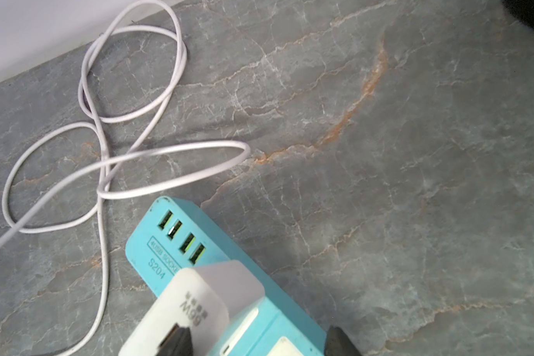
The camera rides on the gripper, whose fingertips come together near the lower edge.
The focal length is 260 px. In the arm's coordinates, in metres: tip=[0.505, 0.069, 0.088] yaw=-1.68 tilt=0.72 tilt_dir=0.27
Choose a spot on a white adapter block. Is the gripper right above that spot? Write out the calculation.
White adapter block: pixel (209, 294)
Going straight down, the gripper lands at: (281, 319)
Offset right in the image ≈ -0.019 m
Offset up in the image ≈ 0.016 m
Image right, in the arm's axes = (cos(yaw), sin(yaw)) = (cos(-1.68), sin(-1.68)) = (-0.109, -0.994)
Image up, in the arm's axes = (-sin(yaw), cos(yaw)) = (0.994, -0.109)
Move = offset right * image right + offset up * image up = -0.019 * (-0.109, -0.994) + 0.016 * (0.994, -0.109) = (0.018, 0.017) m
New position = tip + move = (0.505, 0.069) + (0.018, 0.017) = (0.523, 0.086) m
Length of the move = sqrt(0.018^2 + 0.017^2) = 0.025 m
Lined up (within 0.02 m)? 0.025 >= 0.02, so no
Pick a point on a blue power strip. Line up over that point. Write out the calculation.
Blue power strip: pixel (175, 239)
Going straight down, the gripper lands at: (281, 319)
Offset right in the image ≈ -0.063 m
Offset up in the image ≈ 0.038 m
Image right, in the arm's axes = (cos(yaw), sin(yaw)) = (cos(-1.68), sin(-1.68)) = (-0.109, -0.994)
Image up, in the arm's axes = (-sin(yaw), cos(yaw)) = (0.994, -0.109)
Move = offset right * image right + offset up * image up = -0.063 * (-0.109, -0.994) + 0.038 * (0.994, -0.109) = (0.045, 0.058) m
New position = tip + move = (0.505, 0.069) + (0.045, 0.058) = (0.550, 0.127) m
Length of the move = sqrt(0.045^2 + 0.058^2) = 0.073 m
Lined up before moving (within 0.02 m)? 0.073 >= 0.02, so no
